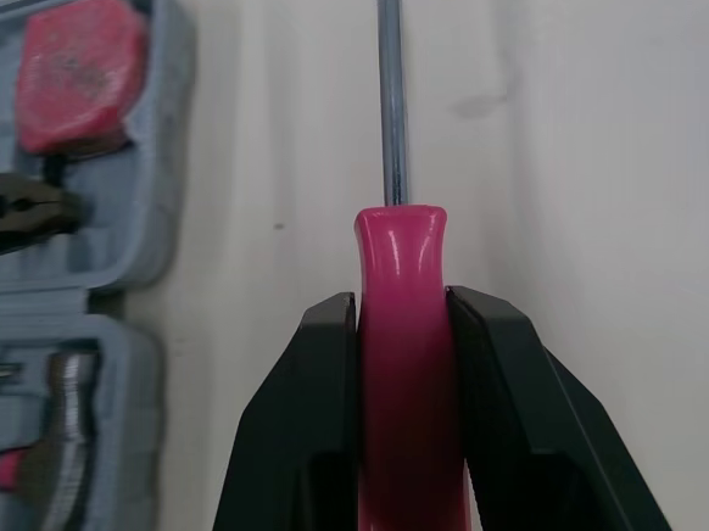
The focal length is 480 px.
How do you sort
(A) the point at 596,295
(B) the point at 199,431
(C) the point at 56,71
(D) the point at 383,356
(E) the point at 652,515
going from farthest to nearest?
(C) the point at 56,71
(B) the point at 199,431
(A) the point at 596,295
(D) the point at 383,356
(E) the point at 652,515

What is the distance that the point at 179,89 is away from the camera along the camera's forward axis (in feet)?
0.571

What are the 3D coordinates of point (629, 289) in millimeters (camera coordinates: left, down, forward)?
(-73, 6, 126)

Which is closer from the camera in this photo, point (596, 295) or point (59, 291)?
point (596, 295)

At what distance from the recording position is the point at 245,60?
0.183 m

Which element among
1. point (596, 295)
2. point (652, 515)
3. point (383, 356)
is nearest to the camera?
point (652, 515)

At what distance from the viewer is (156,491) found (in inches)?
5.80

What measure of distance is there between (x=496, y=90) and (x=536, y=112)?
1.5cm

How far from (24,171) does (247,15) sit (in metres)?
0.105

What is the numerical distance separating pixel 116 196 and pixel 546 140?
0.147m

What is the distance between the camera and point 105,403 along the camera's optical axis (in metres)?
0.140

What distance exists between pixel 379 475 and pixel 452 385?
2.0 centimetres

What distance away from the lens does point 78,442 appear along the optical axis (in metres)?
0.139

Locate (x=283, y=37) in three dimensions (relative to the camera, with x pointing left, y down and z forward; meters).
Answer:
(0.027, -0.088, 0.181)

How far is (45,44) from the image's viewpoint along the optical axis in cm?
17.8

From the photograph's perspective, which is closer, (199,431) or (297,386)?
(297,386)

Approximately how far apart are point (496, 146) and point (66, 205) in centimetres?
14.7

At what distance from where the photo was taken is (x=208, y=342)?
156 millimetres

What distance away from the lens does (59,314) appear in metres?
0.150

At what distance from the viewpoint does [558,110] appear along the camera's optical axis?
144mm

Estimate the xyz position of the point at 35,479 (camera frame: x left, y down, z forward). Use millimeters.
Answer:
(95, 64, 140)

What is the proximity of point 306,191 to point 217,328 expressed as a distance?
54mm
